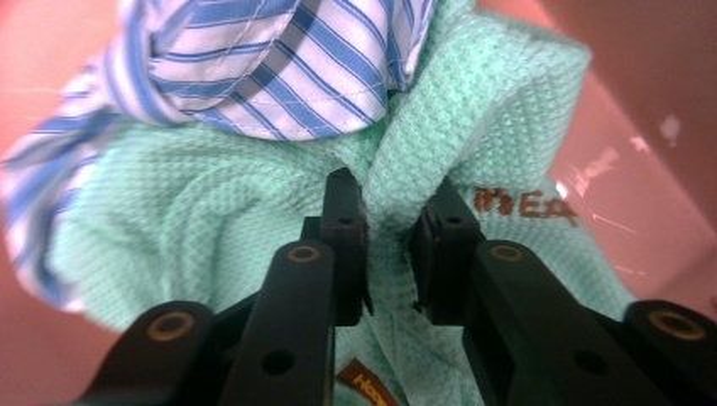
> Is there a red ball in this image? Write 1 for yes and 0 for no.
0
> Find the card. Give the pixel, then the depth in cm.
I can't answer that: there isn't a card in the photo.
